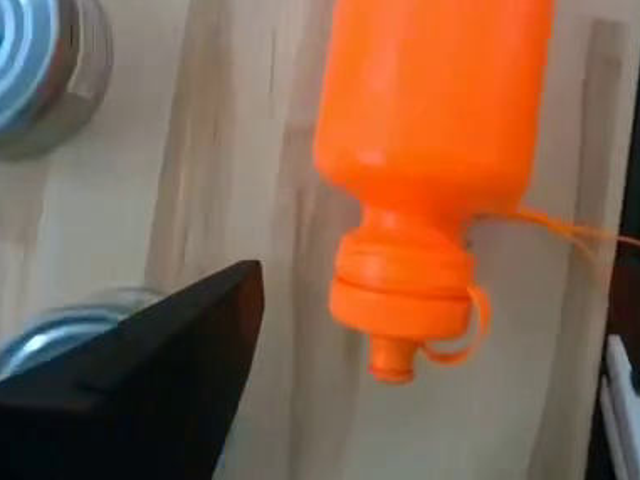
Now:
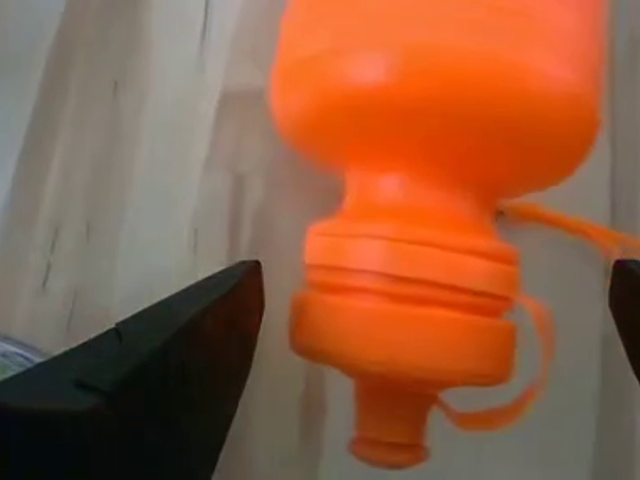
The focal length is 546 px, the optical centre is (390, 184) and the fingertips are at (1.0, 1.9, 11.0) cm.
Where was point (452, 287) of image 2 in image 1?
[417, 284]
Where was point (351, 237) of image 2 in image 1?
[360, 252]
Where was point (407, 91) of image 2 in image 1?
[394, 171]
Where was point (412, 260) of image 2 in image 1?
[394, 269]
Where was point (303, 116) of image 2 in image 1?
[334, 172]
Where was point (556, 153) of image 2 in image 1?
[498, 198]
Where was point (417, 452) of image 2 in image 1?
[407, 375]
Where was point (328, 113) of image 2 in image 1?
[349, 174]
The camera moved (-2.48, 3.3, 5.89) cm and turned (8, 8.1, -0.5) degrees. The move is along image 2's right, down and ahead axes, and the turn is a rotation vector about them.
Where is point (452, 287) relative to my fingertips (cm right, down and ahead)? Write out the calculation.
In image 1: (417, 284)
Lens distortion: small
Without the rotation = (417, 284) rotated by (-8, -8.1, 0.5) degrees = (338, 366)
Parallax in x = 338 − 452 = -114 px
Pixels from centre = 338 − 390 = -52 px
Depth = (focal length × move right − pixels from centre × move ahead) / parallax = (546 × (-2.48) − (-52) × 5.89) / (-114) = (-1354.08 − (-306.28)) / (-114) = -1047.8 / (-114) = 9.2 cm
Right of the camera = (x − centre x) × depth / focal length = (452 − 390) × 9.2 / 546 = 1.0 cm
Down from the camera = (y − centre y) × depth / focal length = (287 − 184) × 9.2 / 546 = 1.7 cm
From the fingertips = (right, down, depth) − fingertips = (1.0, 1.7, 9.2) − (1.0, 1.9, 11.0) = (0.0, -0.2, -1.8) cm
If I closed now, would that point be between the fingertips? yes
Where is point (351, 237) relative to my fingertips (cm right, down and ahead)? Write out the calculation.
In image 1: (360, 252)
Lens distortion: small
Without the rotation = (360, 252) rotated by (-8, -8.1, 0.5) degrees = (278, 333)
Parallax in y = 333 − 237 = 96 px
Pixels from centre = 333 − 184 = 149 px
Depth = (focal length × move down − pixels from centre × move ahead) / parallax = (546 × 3.3 − 149 × 5.89) / 96 = (1801.8 − 877.61) / 96 = 924.19 / 96 = 9.6 cm
Right of the camera = (x − centre x) × depth / focal length = (351 − 390) × 9.6 / 546 = -0.7 cm
Down from the camera = (y − centre y) × depth / focal length = (237 − 184) × 9.6 / 546 = 0.9 cm
From the fingertips = (right, down, depth) − fingertips = (-0.7, 0.9, 9.6) − (1.0, 1.9, 11.0) = (-1.7, -1.0, -1.4) cm
If I closed now, would that point be between the fingertips? maybe
